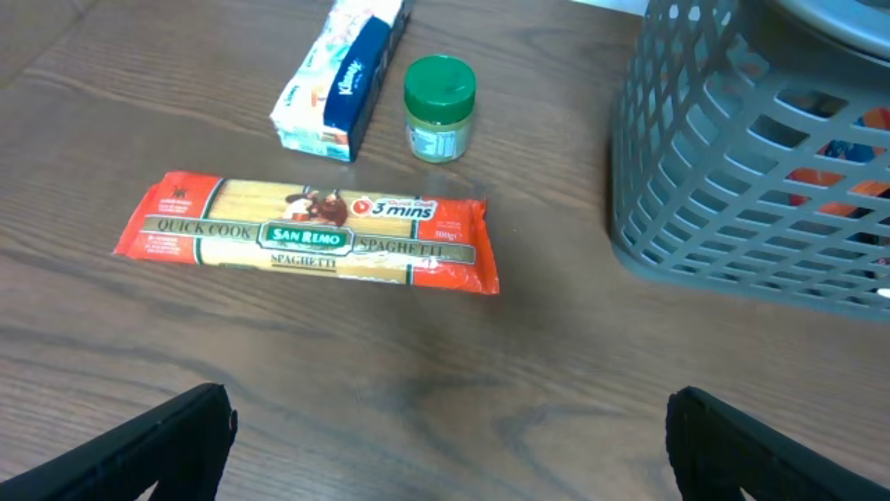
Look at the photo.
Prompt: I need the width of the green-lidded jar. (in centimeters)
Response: 6.0 cm

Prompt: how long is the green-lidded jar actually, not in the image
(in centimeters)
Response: 9.9 cm

